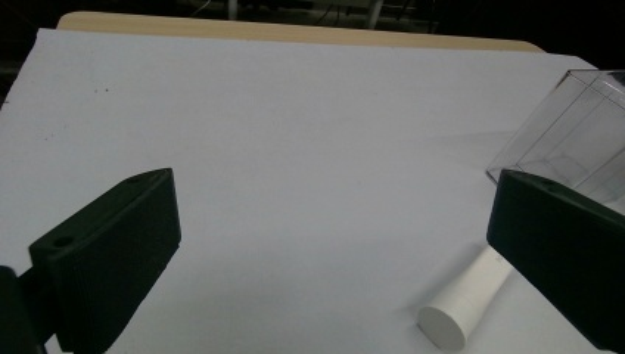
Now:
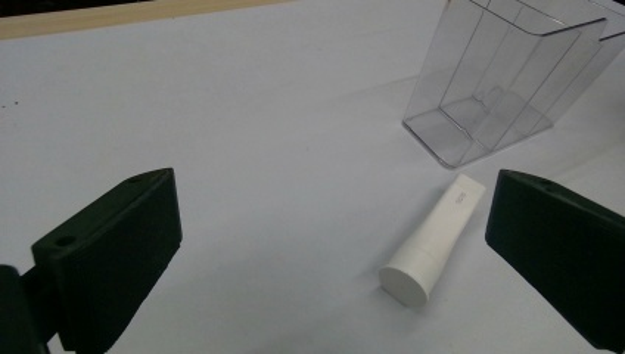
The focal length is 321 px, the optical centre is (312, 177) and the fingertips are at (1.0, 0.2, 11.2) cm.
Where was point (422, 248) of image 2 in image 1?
[464, 294]
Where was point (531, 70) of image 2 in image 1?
[599, 146]
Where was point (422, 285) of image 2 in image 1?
[462, 328]
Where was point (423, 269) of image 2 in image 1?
[464, 313]
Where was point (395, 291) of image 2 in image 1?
[432, 331]
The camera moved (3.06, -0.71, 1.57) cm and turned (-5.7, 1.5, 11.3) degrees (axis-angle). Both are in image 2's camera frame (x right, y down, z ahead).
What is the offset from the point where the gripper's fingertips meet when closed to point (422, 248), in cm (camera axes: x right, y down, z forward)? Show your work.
Same point in image 1: (464, 294)
Lens distortion: small
Corrected for the turn = (464, 294) rotated by (5.7, -1.5, -11.3) degrees = (466, 228)
Disparity in x = 466 − 422 = 44 px
Pixels from centre = 466 − 312 = 154 px
Depth = (focal length × move right − pixels from centre × move ahead) / disparity = (321 × 3.06 − 154 × 1.57) / 44 = (982.26 − 241.78) / 44 = 740.48 / 44 = 16.8 cm
Right of the camera = (x − centre x) × depth / focal length = (422 − 312) × 16.8 / 321 = 5.8 cm
Down from the camera = (y − centre y) × depth / focal length = (248 − 177) × 16.8 / 321 = 3.7 cm
Offset = (right, down, depth) − fingertips = (5.8, 3.7, 16.8) − (1.0, 0.2, 11.2) = (4.8, 3.5, 5.6) cm
Between the fingers? no
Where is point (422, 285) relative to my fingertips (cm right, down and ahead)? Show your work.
Same point in image 1: (462, 328)
Lens distortion: small
Corrected for the turn = (462, 328) rotated by (5.7, -1.5, -11.3) degrees = (469, 260)
Disparity in x = 469 − 422 = 47 px
Pixels from centre = 469 − 312 = 157 px
Depth = (focal length × move right − pixels from centre × move ahead) / disparity = (321 × 3.06 − 157 × 1.57) / 47 = (982.26 − 246.49) / 47 = 735.77 / 47 = 15.7 cm
Right of the camera = (x − centre x) × depth / focal length = (422 − 312) × 15.7 / 321 = 5.4 cm
Down from the camera = (y − centre y) × depth / focal length = (285 − 177) × 15.7 / 321 = 5.3 cm
Offset = (right, down, depth) − fingertips = (5.4, 5.3, 15.7) − (1.0, 0.2, 11.2) = (4.4, 5.1, 4.5) cm
Between the fingers? no
